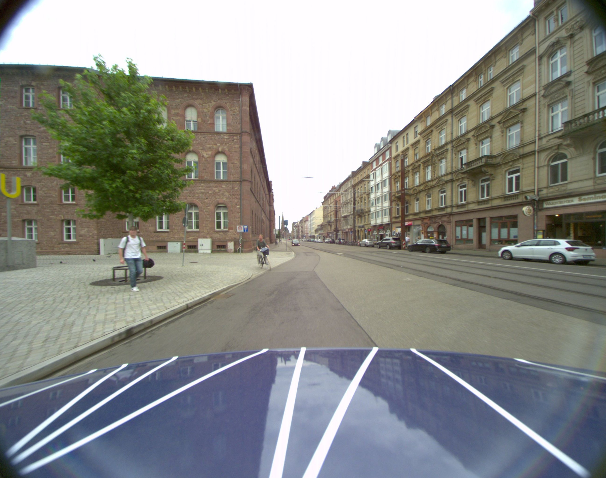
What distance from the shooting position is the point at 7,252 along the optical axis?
9769 mm

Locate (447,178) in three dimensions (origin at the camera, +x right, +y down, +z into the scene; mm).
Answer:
(17180, -7218, 25533)

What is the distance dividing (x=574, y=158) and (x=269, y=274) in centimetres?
2173

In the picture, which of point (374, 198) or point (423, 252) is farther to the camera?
point (374, 198)

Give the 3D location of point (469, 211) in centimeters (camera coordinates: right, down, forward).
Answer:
(1758, -288, 2253)

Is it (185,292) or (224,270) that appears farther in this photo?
(224,270)

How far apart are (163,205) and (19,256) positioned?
28.6 ft

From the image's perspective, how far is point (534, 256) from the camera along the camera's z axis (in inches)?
506

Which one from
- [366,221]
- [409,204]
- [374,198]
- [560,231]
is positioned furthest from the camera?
[366,221]

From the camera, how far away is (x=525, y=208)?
53.0 feet

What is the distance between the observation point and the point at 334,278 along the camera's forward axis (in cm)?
834

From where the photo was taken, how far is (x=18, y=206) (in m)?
17.1

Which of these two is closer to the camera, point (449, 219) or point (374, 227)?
point (449, 219)

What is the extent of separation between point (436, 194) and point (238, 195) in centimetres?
2433

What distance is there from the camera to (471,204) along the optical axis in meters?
22.4

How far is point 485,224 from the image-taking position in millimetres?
21582

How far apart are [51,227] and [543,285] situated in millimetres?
30063

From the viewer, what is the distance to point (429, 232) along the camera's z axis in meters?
29.1

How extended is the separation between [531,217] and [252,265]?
22025 millimetres

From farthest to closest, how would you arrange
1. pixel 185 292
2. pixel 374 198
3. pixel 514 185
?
1. pixel 374 198
2. pixel 514 185
3. pixel 185 292

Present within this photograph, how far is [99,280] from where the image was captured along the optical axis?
8264 millimetres

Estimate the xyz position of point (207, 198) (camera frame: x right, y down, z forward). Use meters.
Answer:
(-9.46, -3.96, 21.19)

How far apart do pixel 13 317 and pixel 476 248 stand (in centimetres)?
2947
